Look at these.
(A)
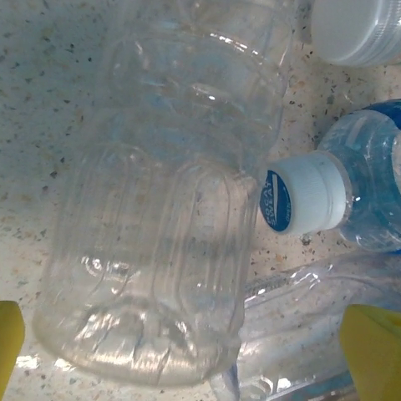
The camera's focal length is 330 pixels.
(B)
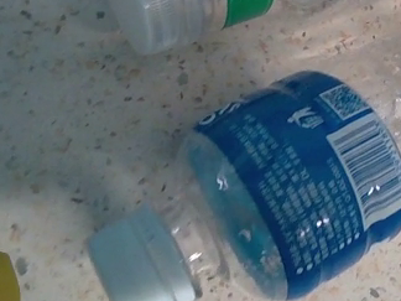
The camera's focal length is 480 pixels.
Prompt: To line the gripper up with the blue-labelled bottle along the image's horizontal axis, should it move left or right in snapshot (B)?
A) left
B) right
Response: B) right

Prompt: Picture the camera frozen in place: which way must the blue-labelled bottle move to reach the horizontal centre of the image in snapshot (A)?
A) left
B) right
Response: A) left

